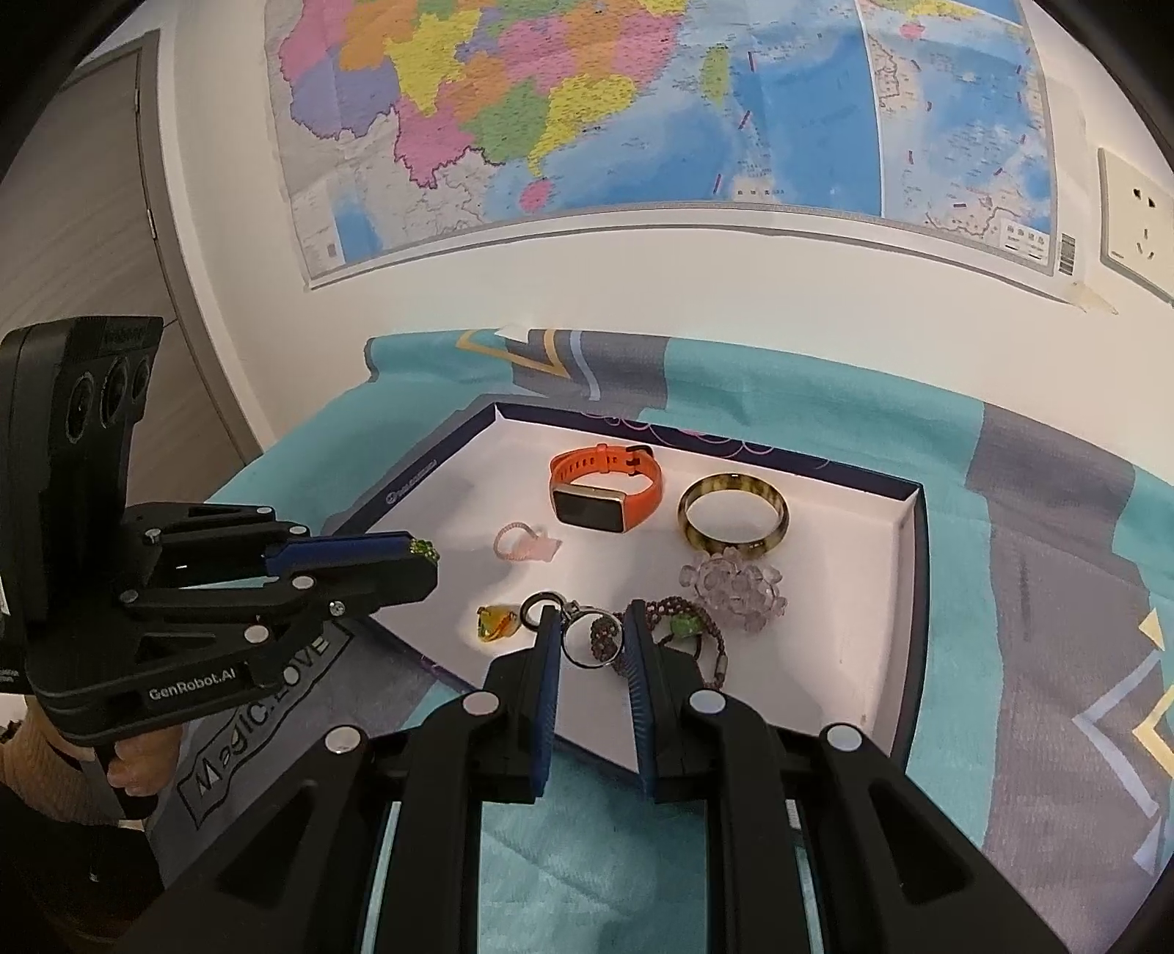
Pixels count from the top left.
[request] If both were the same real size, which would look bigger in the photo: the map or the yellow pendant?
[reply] The yellow pendant.
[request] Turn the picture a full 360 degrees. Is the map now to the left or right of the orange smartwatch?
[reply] Left.
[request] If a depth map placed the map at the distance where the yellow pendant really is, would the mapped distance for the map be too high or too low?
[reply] Too low.
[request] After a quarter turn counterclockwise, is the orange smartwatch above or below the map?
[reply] Above.
